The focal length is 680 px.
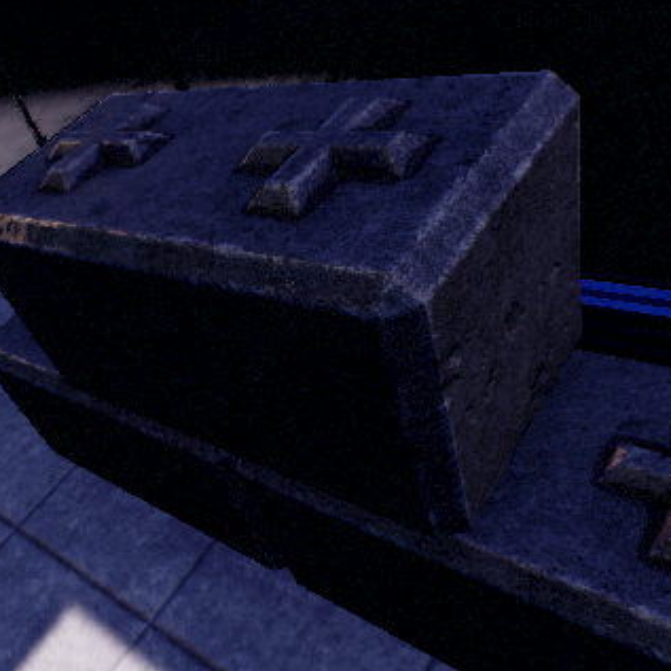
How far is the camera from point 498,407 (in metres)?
1.98

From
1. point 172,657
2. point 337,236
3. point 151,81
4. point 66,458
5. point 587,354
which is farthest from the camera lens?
point 66,458

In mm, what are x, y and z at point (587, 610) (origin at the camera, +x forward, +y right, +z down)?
(1891, 656, 742)

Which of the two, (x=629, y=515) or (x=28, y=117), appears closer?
(x=629, y=515)

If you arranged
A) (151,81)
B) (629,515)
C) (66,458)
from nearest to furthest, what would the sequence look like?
(629,515), (151,81), (66,458)

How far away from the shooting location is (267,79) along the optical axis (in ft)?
9.78

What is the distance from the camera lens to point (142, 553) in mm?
3486

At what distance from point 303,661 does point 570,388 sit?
1.61 meters

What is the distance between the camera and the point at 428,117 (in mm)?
1935

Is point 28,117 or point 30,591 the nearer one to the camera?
point 30,591

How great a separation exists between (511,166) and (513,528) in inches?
40.7

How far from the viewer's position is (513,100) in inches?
73.9

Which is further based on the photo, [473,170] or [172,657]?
[172,657]

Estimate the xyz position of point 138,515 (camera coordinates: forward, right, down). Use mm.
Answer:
(3694, -1137, 1037)

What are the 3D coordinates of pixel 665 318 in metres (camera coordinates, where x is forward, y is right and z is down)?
(2.63, 1.14, -0.05)

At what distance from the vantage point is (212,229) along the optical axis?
70.8 inches

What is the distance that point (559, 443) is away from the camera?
2267 mm

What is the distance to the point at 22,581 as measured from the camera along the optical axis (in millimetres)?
3519

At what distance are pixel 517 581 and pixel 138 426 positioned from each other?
65.6 inches

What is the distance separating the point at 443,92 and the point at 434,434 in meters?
0.97

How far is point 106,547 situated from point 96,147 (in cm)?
226

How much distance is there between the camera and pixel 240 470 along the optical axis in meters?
2.55

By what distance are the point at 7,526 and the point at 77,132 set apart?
2579 mm
